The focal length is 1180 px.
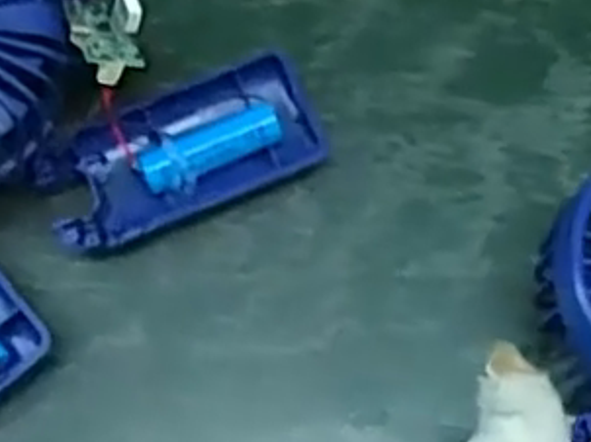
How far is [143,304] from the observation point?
0.403 metres

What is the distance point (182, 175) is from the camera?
407mm

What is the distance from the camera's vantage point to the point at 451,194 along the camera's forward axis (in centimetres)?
41.2

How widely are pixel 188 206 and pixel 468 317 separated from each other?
103mm

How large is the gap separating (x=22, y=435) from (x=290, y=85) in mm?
151

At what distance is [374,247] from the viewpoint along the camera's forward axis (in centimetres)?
40.6

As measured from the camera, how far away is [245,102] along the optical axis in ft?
1.376

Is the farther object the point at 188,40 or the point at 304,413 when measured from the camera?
the point at 188,40

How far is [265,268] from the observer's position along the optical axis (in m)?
0.403

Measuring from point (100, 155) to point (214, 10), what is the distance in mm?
69

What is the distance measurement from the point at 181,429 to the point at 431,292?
0.096 m

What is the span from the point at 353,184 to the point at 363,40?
0.190 ft

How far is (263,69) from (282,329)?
3.66 inches

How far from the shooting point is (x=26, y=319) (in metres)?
0.393

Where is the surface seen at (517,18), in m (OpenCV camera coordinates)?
(0.081, -0.074, 0.432)

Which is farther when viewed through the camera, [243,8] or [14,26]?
[243,8]

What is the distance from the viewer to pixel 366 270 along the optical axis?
1.325ft

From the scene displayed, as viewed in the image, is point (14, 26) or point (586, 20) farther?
point (586, 20)

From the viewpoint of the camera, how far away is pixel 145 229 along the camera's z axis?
1.327 ft

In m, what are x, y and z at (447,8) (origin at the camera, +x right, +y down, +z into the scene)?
(0.056, -0.078, 0.435)

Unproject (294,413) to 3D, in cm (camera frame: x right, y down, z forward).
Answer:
(0.0, 6.4, 38.7)
